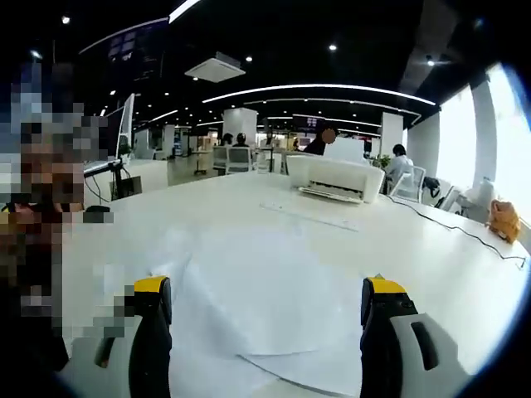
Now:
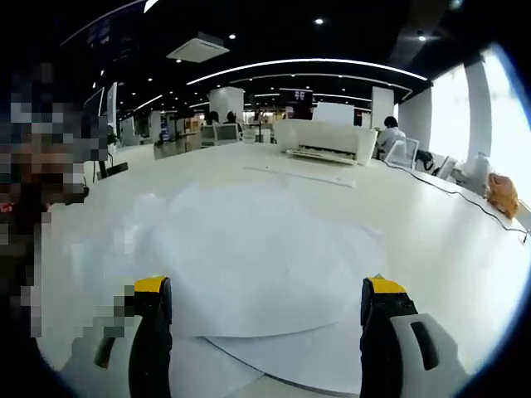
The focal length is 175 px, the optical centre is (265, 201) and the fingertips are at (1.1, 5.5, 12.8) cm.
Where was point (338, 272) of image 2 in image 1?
[341, 309]
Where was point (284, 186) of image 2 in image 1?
[293, 230]
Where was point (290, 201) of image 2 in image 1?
[298, 249]
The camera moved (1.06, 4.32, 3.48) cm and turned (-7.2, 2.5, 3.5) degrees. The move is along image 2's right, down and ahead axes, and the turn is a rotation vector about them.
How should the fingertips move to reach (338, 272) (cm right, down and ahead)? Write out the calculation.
Match in image 1: (341, 309)
Lens distortion: too large to triangulate
Depth ~ 13.9 cm
Right of the camera ~ 6.6 cm
Down from the camera ~ 6.4 cm
Offset = (right, down, depth) - fingertips = (6.6, 6.4, 13.9) - (1.1, 5.5, 12.8) = (5.5, 0.9, 1.1) cm
Between the fingers? no
